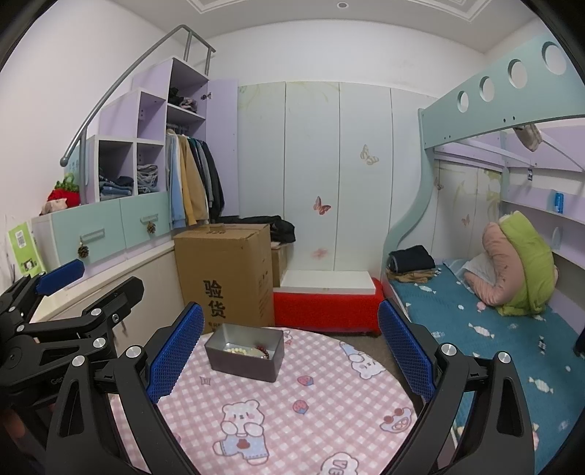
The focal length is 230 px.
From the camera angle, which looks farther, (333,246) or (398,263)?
(333,246)

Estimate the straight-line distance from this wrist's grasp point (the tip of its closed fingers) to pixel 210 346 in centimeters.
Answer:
37.7

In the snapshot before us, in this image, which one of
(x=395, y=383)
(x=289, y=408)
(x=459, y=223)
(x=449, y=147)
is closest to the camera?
(x=289, y=408)

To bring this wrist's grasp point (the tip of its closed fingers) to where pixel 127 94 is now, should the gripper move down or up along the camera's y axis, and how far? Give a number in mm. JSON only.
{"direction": "up", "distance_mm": 846}

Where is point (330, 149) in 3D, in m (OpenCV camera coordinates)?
(0.310, -0.682, 1.525)

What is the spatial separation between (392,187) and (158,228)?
1583 millimetres

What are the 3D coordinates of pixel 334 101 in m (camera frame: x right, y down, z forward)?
(0.347, -1.054, 1.418)

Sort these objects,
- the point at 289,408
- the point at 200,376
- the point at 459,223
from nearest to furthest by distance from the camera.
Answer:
the point at 289,408 → the point at 200,376 → the point at 459,223

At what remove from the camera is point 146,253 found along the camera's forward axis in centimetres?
98.9

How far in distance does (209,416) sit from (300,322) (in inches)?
48.98

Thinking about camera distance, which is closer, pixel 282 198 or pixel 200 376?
pixel 200 376

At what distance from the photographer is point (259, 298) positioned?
112.7 cm

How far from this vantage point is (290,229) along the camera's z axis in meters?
1.570

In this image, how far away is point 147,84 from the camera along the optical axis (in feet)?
3.213

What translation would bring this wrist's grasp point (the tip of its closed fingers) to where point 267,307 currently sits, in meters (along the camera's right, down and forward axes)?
(-0.123, 0.338, 1.147)

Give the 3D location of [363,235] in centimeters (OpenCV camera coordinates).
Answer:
(57.2, -5.5, 165.7)

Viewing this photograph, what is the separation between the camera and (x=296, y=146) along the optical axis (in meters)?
1.559

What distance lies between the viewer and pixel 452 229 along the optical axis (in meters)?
1.489

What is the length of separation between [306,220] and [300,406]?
4.758 feet

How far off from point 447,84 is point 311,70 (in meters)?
1.179

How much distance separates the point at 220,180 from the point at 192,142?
15.35 inches

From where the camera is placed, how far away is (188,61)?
1410 mm

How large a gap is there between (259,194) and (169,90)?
1055mm

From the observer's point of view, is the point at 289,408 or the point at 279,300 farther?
the point at 279,300

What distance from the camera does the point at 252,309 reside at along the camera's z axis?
1116 millimetres

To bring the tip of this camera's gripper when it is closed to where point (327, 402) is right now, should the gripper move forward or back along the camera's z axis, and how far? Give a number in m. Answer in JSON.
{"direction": "forward", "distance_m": 0.201}

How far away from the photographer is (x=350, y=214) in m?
1.632
